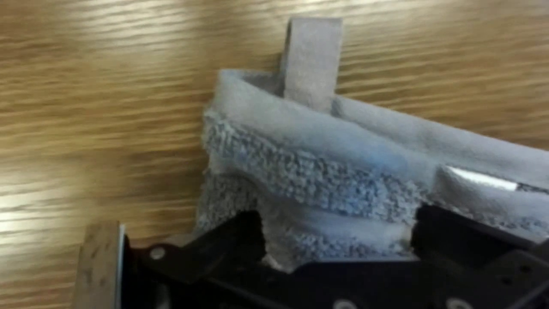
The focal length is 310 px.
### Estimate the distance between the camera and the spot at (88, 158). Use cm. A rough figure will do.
15

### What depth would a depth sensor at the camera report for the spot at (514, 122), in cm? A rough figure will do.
15

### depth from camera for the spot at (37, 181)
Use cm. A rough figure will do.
15

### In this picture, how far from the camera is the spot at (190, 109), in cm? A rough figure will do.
15

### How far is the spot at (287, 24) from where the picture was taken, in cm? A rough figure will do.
14

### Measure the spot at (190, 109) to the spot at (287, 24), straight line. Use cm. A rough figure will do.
6

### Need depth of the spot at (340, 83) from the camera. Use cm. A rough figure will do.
15

